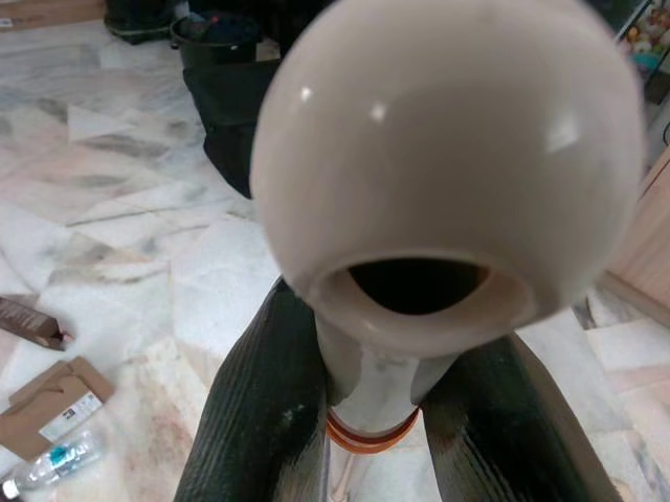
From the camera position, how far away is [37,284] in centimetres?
93.8

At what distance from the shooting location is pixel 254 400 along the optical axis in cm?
5.8

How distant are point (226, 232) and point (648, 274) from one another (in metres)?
0.99

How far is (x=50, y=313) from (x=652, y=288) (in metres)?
1.31

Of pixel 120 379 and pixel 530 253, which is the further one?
pixel 120 379

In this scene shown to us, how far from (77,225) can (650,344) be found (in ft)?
4.58

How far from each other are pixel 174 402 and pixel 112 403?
0.364 ft

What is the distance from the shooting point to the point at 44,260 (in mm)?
984

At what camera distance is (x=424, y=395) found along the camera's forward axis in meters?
0.07

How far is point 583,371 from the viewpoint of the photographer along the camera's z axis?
0.90 metres

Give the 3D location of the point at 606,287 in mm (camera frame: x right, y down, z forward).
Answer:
(666, 91, 1045)

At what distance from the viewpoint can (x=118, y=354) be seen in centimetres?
84.2

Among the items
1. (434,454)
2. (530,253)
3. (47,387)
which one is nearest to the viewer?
(530,253)

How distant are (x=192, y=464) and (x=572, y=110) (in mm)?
63

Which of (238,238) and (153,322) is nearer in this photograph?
(153,322)

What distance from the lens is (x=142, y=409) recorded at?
0.77 m

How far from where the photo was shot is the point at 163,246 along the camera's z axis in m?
1.04

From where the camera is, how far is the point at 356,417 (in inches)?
3.14

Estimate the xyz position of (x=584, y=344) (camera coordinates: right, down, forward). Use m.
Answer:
(0.551, 0.211, 0.942)

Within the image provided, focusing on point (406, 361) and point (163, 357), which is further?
point (163, 357)

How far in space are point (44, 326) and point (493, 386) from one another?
0.98m

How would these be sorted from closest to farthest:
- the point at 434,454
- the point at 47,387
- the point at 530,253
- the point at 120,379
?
the point at 530,253 < the point at 434,454 < the point at 47,387 < the point at 120,379

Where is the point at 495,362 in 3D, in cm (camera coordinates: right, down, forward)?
(2.3, 1.7, 6.3)
